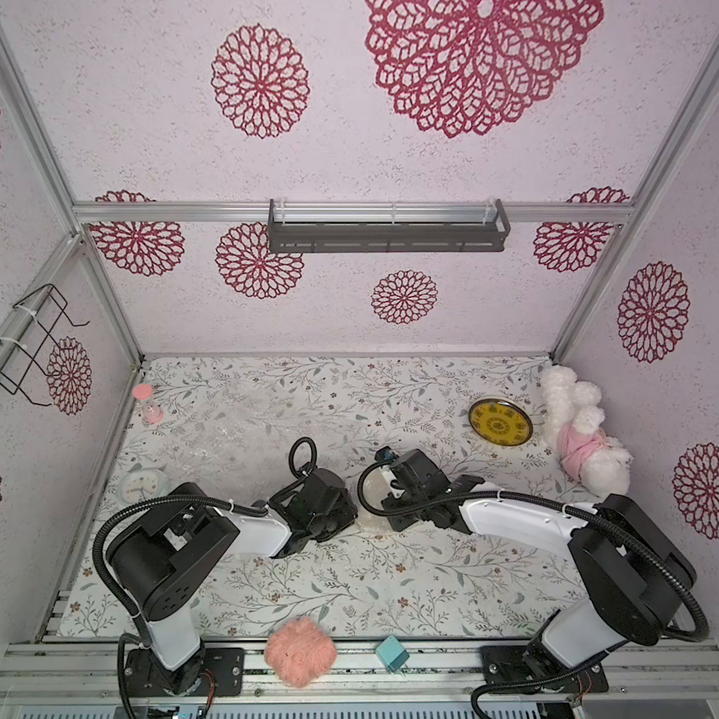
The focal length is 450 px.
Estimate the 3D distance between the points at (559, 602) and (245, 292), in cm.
96.1
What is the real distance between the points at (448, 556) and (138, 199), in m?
0.97
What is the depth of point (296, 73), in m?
0.77
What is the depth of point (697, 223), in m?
0.81
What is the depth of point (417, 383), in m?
1.18
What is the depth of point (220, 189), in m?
0.93
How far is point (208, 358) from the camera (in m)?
1.24
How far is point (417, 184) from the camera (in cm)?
92.0
